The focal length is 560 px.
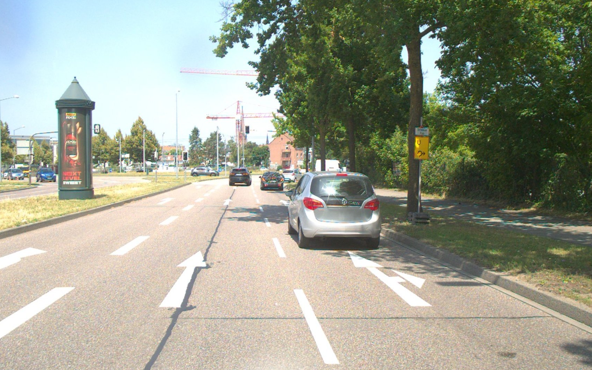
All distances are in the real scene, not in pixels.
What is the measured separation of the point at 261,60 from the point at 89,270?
11.9 metres

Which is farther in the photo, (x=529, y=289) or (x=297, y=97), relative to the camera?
(x=297, y=97)

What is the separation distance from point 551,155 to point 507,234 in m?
8.69

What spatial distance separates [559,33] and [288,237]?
821 cm

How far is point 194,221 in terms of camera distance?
57.9ft

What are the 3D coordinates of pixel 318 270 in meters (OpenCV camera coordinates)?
(0.37, 1.31, 9.05)

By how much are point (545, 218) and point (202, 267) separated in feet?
39.1

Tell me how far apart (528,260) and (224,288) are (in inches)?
196

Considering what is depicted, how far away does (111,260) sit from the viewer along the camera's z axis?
9699 millimetres

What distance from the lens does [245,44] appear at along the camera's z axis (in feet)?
65.4

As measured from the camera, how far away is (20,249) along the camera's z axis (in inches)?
427

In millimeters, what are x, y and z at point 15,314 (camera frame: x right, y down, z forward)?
(-2979, 1315, 5994)

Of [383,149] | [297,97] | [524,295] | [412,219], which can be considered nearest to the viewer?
[524,295]

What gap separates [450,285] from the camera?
8103 mm

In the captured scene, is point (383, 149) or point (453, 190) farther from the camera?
point (383, 149)

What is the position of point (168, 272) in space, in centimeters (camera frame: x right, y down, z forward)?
(-196, 128, 866)

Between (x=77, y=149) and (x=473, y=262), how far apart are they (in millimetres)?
20726

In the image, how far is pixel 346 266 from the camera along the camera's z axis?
382 inches

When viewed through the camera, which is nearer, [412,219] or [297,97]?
[412,219]

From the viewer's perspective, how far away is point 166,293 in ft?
23.7

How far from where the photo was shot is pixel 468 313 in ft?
21.1

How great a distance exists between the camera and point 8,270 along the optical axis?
857cm

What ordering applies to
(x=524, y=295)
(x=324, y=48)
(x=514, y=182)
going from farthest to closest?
(x=324, y=48) → (x=514, y=182) → (x=524, y=295)
